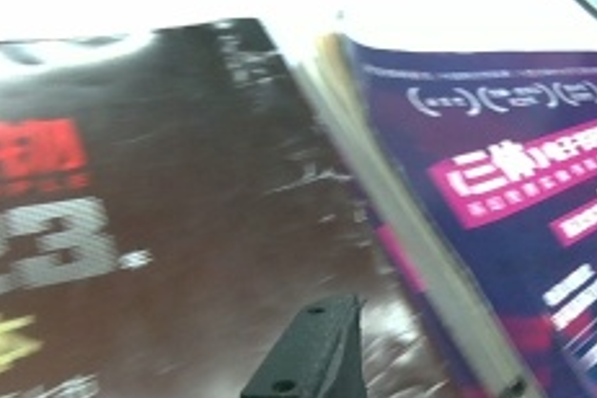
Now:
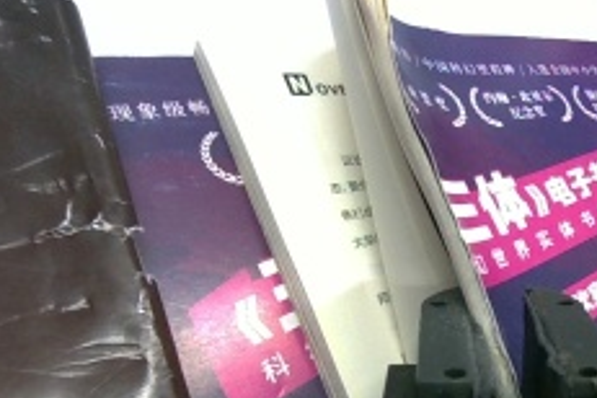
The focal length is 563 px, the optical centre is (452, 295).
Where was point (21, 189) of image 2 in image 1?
[278, 161]
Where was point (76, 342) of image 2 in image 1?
[325, 241]
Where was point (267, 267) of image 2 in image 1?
hidden
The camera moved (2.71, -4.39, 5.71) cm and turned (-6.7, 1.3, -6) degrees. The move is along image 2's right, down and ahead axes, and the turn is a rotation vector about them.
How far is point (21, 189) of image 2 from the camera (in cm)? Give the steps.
In image 1: (278, 161)
Lens distortion: small
With the camera's turn undone = (278, 161) rotated by (6.7, -1.3, 6) degrees = (276, 69)
Shift in x = 276 - 21 = 255 px
Pixels from centre = 276 - 452 = -176 px
Depth = (focal length × move right - pixels from centre × move ahead) / shift = (563 × 2.71 - (-176) × 5.71) / 255 = (1525.73 - (-1004.96)) / 255 = 2530.69 / 255 = 9.9 cm
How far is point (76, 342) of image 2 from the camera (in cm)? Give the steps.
In image 1: (325, 241)
Lens distortion: small
With the camera's turn undone = (325, 241) rotated by (6.7, -1.3, 6) degrees = (319, 159)
Shift in x = 319 - 76 = 243 px
Pixels from centre = 319 - 452 = -133 px
Depth = (focal length × move right - pixels from centre × move ahead) / shift = (563 × 2.71 - (-133) × 5.71) / 243 = (1525.73 - (-759.43)) / 243 = 2285.16 / 243 = 9.4 cm
